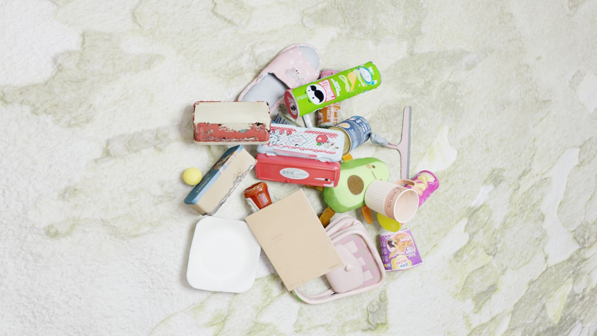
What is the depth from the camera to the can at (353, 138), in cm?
105.9
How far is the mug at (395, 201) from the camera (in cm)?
105.1
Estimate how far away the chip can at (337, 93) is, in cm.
103.1
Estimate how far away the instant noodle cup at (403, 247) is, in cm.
114.9
